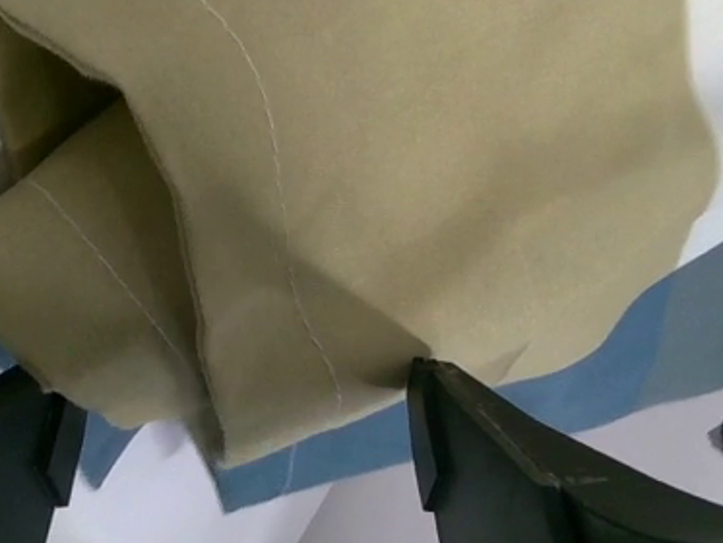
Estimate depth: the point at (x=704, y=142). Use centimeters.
Around 19.0 centimeters.
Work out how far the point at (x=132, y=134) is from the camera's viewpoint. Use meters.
Around 0.121 meters.
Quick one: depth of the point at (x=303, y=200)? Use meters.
Around 0.130 meters.
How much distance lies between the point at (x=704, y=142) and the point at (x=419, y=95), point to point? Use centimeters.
Around 8.7 centimeters.
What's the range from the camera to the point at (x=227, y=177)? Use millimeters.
Around 121 millimeters.
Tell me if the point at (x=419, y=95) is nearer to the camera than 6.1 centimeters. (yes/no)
No.
